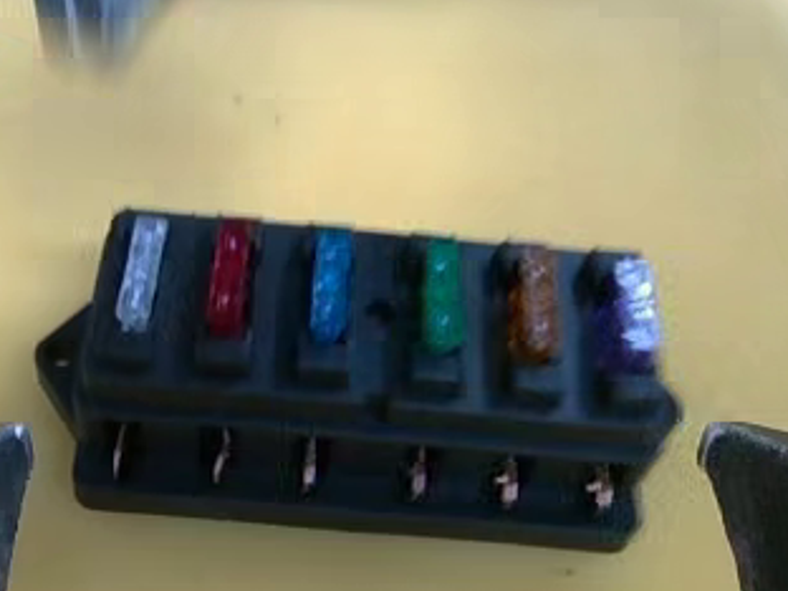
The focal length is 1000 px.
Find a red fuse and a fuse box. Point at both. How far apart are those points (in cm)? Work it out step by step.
Red fuse: pixel (233, 248), depth ≈ 15.7 cm
Fuse box: pixel (256, 370), depth ≈ 15.0 cm
Offset across the image ≈ 1.9 cm
Depth offset = 15.7 - 15.0 = 0.7 cm
Straight-line distance = √(offset across the image² + depth offset²) = √(1.9² + 0.7²) = 2.0 cm
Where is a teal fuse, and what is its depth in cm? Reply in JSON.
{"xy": [440, 256], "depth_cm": 15.6}
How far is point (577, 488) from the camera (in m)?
0.162
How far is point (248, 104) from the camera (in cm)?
21.8
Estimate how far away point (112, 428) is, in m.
0.162
